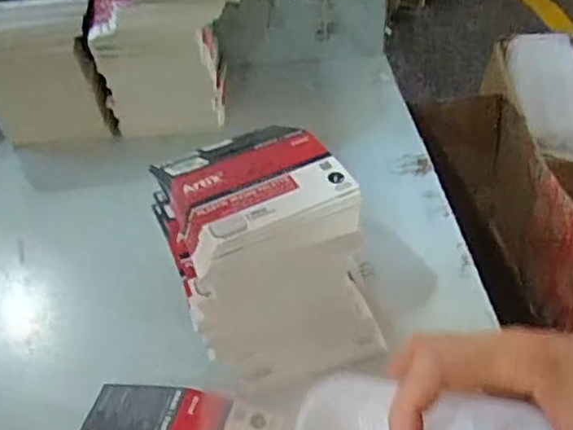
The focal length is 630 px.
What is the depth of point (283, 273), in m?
0.380
